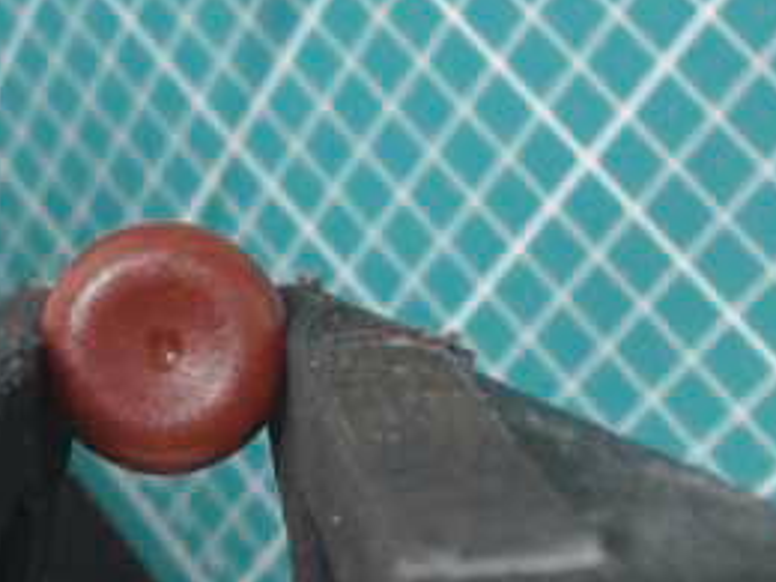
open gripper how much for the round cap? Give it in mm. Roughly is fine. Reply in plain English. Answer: roughly 18mm
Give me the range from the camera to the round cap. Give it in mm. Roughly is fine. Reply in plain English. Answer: Estimated at 140mm.
